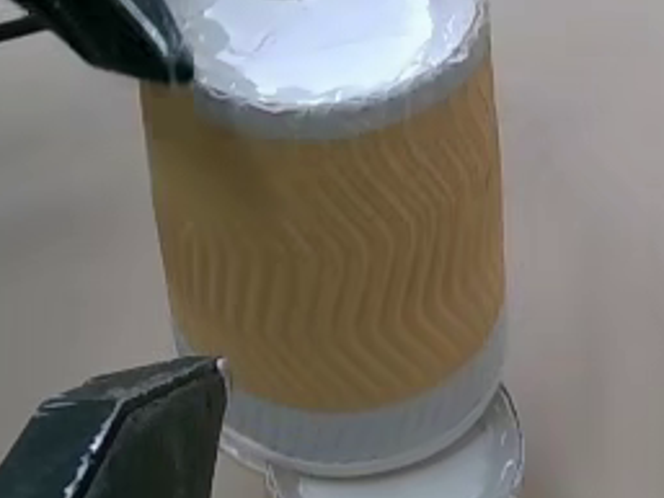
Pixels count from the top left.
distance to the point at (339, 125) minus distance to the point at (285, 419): -4 centimeters.
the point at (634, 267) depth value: 33 centimeters.
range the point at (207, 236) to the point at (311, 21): 4 centimeters.
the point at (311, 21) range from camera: 15 centimeters.
